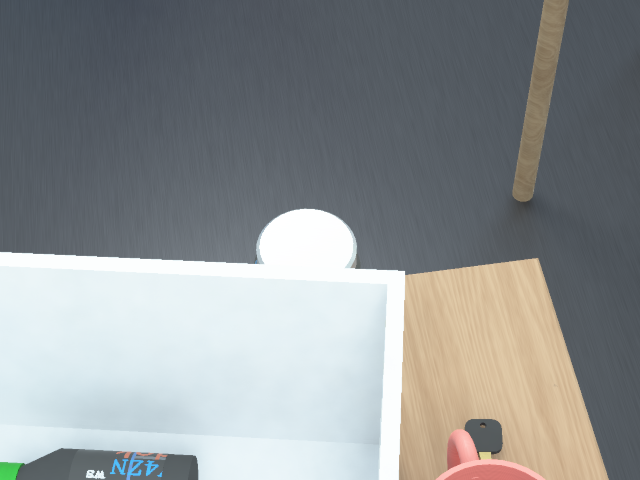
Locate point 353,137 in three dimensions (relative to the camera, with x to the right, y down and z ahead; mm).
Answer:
(47, -144, 1817)

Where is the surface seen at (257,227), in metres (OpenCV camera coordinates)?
(-0.083, -0.017, 1.721)

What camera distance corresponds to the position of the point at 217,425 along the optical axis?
78.4cm

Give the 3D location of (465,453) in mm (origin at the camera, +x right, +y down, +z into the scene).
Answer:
(78, 115, 698)

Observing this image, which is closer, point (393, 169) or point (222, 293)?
point (222, 293)

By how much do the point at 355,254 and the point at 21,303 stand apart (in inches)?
7.23

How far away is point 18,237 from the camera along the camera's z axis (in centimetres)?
171.5

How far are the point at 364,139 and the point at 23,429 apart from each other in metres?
1.08

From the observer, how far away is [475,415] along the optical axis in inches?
31.67

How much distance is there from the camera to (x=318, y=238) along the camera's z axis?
729 millimetres

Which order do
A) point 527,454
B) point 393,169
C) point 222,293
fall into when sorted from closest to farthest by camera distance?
point 222,293
point 527,454
point 393,169

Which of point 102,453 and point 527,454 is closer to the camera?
point 102,453

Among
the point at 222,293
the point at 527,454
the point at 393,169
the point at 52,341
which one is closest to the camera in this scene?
the point at 222,293

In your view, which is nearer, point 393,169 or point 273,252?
point 273,252

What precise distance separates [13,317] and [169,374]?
0.311 feet

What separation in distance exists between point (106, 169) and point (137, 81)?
171mm

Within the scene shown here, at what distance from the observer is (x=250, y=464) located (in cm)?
78.2

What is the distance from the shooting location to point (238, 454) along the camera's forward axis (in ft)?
2.58

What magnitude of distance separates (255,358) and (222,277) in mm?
77

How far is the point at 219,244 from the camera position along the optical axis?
170.4cm

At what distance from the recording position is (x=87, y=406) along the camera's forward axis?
77.6cm

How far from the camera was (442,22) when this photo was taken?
6.424 ft

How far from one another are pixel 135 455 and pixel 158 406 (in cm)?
4.2
